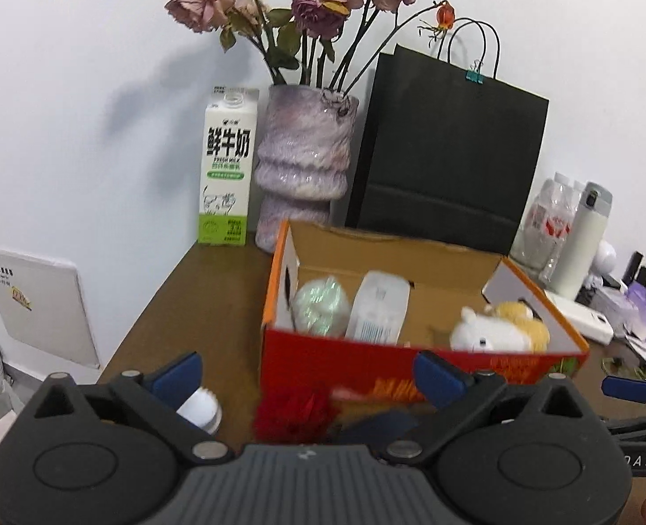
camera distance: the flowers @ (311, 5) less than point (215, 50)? Yes.
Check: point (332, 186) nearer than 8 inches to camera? No.
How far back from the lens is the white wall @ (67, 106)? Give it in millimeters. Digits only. 463
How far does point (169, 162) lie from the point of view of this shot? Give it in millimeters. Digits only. 530
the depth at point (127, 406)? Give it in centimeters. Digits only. 7.0
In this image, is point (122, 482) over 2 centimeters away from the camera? Yes.
